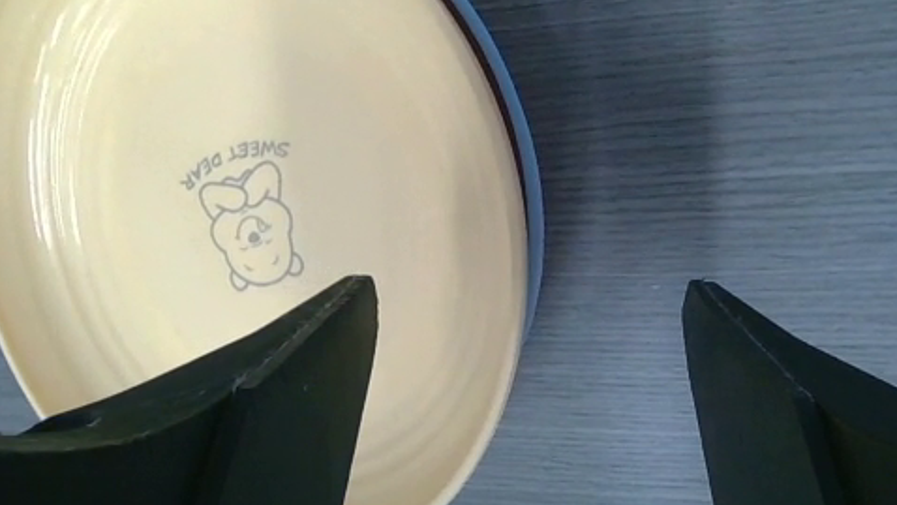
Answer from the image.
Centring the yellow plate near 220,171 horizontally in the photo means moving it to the right.
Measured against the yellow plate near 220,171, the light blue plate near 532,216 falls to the right in the image.
